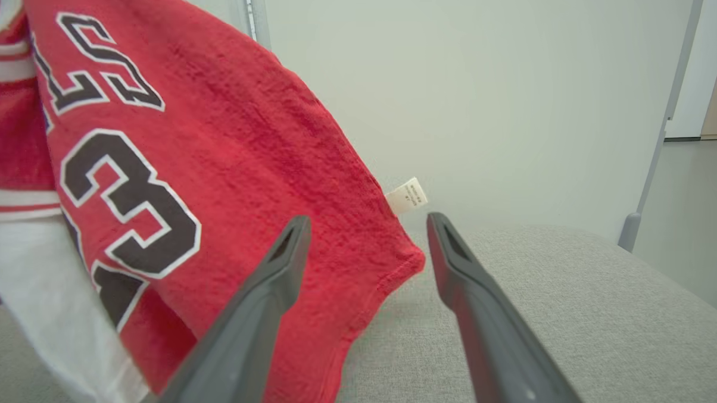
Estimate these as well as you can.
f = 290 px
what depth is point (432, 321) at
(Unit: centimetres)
About 30.0 cm.
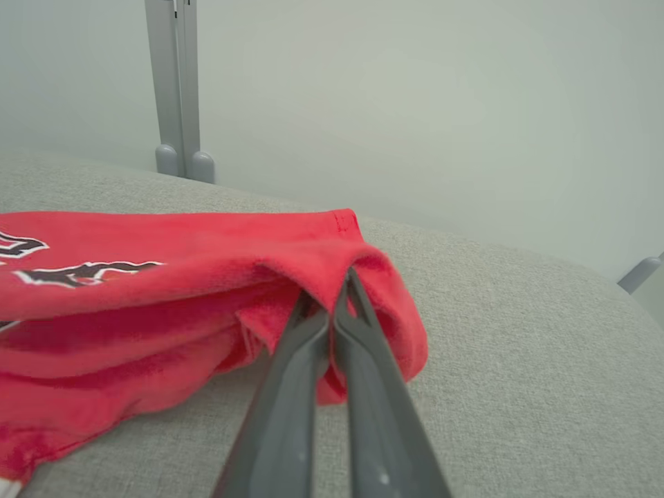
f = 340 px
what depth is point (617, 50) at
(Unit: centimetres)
About 47.3 cm.
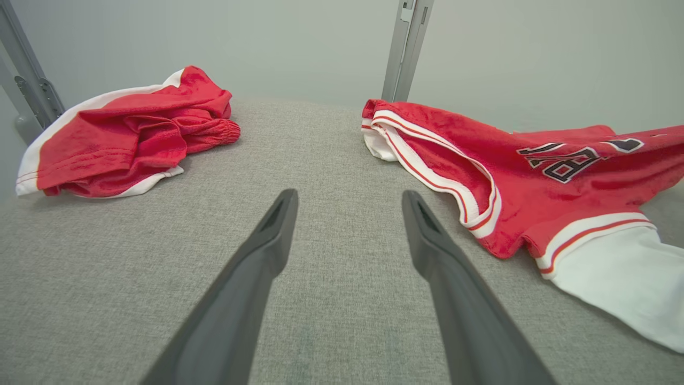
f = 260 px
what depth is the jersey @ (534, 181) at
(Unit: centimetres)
About 26.2 cm.
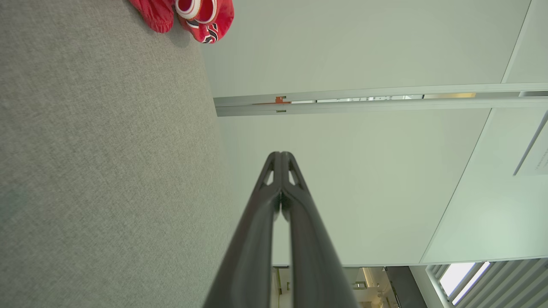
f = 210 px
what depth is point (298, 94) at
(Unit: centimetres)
About 70.4 cm.
